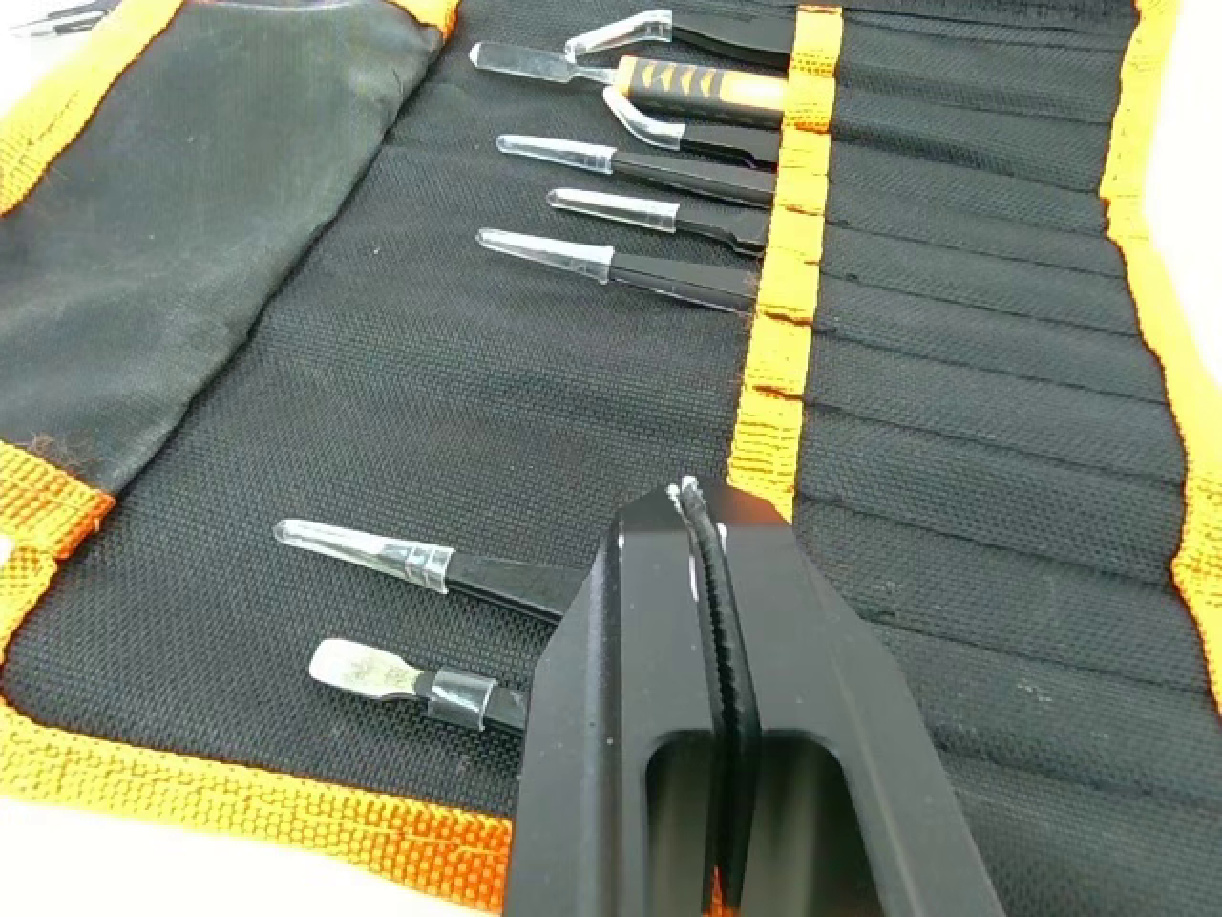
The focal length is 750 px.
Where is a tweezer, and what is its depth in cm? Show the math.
Position in the image: (728, 182)
Endpoints: (499, 137), (774, 192)
Size in pixels = √((774 - 499)² + (192 - 137)²) = 280 px
Actual size ≈ 6.1 cm
Depth = focal length × actual size / size in pixels = 750 × 6.1 / 280 = 16.3 cm
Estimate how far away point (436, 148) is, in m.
0.163
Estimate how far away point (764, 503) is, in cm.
9.4
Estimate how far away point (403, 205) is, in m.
0.151
